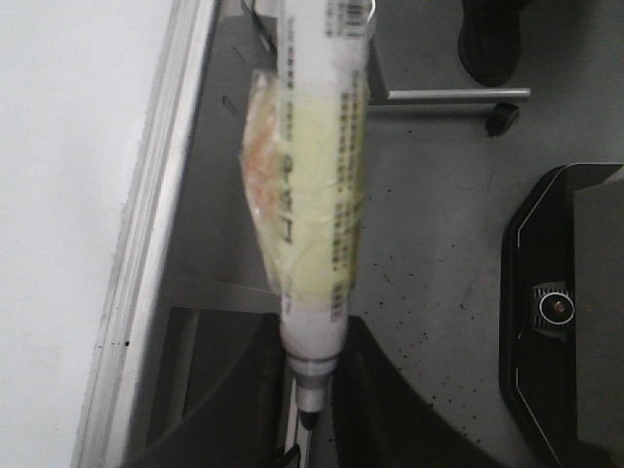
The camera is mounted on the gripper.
**More than 0.03 m between the camera and the surface at (279, 23)? Yes or no?**
yes

**How far away does the surface at (497, 339) sit from the point where this was shot? In m, please. Round it.**
0.93 m

**Quick sanity check: the surface at (365, 49) more than 0.12 m out from the camera? Yes or no?**
no

**Which of the surface at (350, 47) or the surface at (404, 161) is the shorter distance from the camera?**
the surface at (350, 47)

**what is distance of the surface at (438, 440) to the camera
In m, please. Round it.**
0.07 m

**The surface at (397, 445) — depth? In m, please. Round it.**
0.07 m

